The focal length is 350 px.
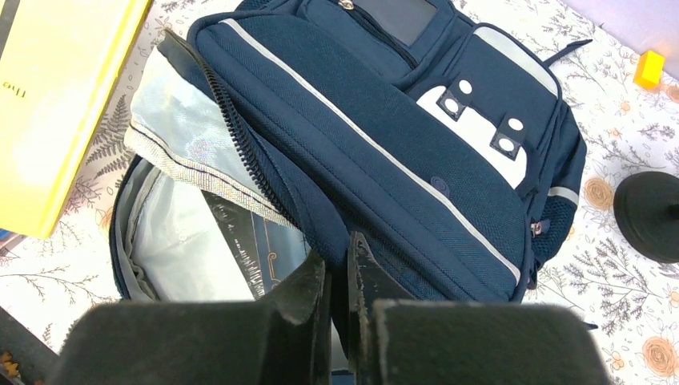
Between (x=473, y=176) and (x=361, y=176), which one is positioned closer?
(x=361, y=176)

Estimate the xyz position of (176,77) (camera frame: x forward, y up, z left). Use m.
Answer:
(0.135, 0.047, 0.065)

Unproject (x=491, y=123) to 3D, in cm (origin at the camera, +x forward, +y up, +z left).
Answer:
(29.7, 6.2, -12.8)

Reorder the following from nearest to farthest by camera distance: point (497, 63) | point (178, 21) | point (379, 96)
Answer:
point (379, 96) → point (497, 63) → point (178, 21)

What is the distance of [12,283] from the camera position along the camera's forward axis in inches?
12.05

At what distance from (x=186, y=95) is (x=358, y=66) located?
0.138m

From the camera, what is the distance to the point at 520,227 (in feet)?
0.766

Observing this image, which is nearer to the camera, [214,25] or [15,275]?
[214,25]

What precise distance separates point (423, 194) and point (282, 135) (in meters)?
0.087

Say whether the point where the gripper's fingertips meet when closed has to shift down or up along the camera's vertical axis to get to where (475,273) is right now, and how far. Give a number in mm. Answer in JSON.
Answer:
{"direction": "down", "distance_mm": 25}

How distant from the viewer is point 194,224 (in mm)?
283

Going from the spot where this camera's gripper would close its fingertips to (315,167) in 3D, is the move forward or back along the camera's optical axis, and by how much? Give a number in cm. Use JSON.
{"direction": "forward", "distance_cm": 3.2}

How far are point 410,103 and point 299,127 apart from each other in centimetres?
9.5

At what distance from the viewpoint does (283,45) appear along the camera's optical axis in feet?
0.705

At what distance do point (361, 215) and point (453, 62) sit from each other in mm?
207

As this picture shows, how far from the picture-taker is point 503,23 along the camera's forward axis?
46.4 cm

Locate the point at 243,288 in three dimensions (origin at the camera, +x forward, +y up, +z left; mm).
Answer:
(279, -74, 80)

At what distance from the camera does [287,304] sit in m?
0.074

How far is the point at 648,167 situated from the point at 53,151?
2.016 ft

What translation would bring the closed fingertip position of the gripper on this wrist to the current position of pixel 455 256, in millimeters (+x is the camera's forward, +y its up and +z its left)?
(42, -15, -63)

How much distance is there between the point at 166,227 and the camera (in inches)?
10.94

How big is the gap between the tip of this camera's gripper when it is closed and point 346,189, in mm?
40

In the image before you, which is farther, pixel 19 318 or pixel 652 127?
pixel 652 127

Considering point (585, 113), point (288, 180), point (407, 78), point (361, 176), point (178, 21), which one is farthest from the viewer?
point (585, 113)

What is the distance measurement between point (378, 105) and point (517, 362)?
0.701ft

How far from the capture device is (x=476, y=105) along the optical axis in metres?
0.301

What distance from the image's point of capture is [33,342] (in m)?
0.297
